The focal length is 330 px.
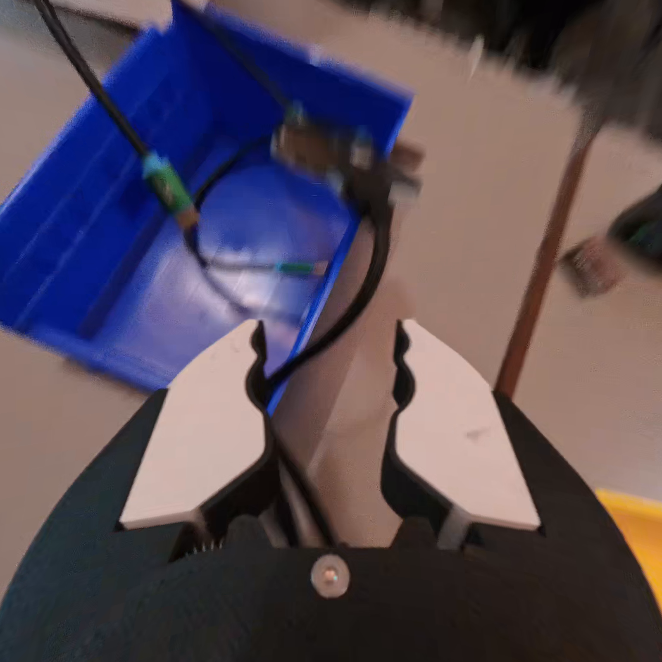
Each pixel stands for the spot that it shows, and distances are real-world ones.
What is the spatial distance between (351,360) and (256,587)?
0.270 m

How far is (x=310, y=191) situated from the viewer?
358mm

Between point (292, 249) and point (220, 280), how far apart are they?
0.256 feet

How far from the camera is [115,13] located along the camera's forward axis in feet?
1.289

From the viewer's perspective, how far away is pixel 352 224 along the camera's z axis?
0.247 metres

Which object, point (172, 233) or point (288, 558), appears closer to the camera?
point (288, 558)

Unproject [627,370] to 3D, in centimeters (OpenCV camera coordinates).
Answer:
(30.3, 4.2, 34.0)

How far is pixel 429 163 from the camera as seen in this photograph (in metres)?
0.384

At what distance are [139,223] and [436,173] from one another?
31.6 cm

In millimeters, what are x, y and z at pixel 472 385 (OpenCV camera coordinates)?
(39, 15, 93)

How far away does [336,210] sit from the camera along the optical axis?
0.355 metres

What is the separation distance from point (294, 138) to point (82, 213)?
0.635ft

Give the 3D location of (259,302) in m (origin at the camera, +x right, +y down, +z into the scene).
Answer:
(-0.069, -0.027, 0.322)

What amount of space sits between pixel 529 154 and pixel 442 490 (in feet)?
1.519

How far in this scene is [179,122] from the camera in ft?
1.046

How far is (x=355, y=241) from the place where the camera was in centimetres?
34.9

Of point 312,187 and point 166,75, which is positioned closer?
point 166,75

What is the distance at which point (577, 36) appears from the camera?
1.525 meters

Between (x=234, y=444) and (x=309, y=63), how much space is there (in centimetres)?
31.6

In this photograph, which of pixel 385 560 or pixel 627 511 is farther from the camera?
pixel 627 511

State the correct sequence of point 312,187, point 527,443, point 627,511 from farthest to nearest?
1. point 312,187
2. point 627,511
3. point 527,443

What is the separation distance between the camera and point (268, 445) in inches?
2.91

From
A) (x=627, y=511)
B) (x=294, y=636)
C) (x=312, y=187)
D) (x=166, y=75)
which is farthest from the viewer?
(x=312, y=187)
